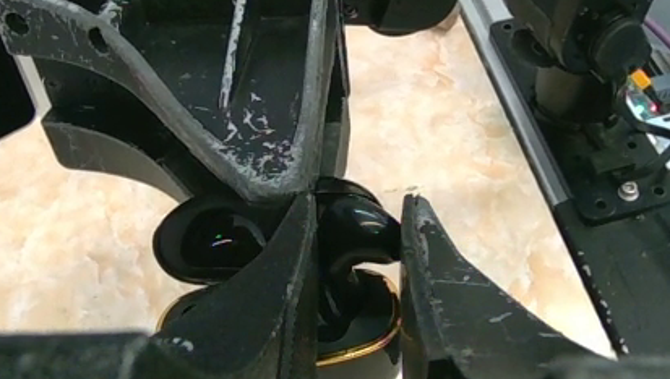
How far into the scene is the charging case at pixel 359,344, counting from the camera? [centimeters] approx. 15.5 centimeters
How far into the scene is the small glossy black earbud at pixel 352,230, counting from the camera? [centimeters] approx. 14.7 centimeters
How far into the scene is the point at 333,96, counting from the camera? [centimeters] approx. 22.0 centimeters
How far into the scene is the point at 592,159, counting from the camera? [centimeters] approx. 46.6 centimeters
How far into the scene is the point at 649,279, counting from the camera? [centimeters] approx. 43.1 centimeters
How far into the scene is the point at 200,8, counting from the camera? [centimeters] approx. 20.0 centimeters
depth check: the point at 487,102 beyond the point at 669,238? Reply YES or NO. YES
